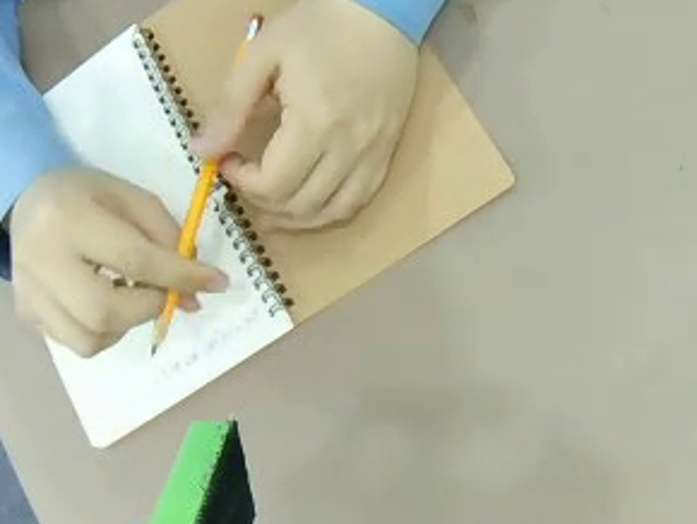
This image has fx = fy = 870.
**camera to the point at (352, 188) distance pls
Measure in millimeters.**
429 millimeters.

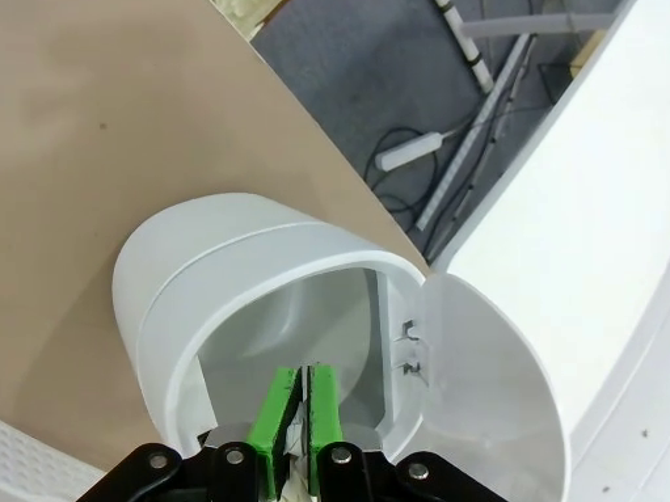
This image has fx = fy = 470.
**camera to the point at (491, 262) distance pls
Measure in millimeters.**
471 millimeters.

